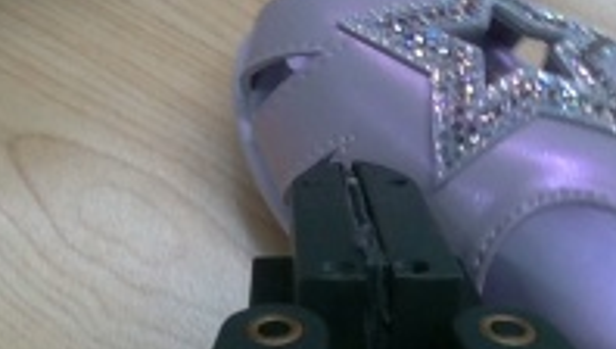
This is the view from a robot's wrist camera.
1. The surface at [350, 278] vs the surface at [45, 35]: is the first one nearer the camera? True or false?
True.
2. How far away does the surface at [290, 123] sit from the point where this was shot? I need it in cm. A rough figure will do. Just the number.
12
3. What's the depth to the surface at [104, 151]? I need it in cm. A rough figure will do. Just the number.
14
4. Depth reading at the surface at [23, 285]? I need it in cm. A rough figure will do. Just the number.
13
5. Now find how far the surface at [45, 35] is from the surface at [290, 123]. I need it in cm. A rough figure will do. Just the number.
7
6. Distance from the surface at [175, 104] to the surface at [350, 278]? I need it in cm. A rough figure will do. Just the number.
9
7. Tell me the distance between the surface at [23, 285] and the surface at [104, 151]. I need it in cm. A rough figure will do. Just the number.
3
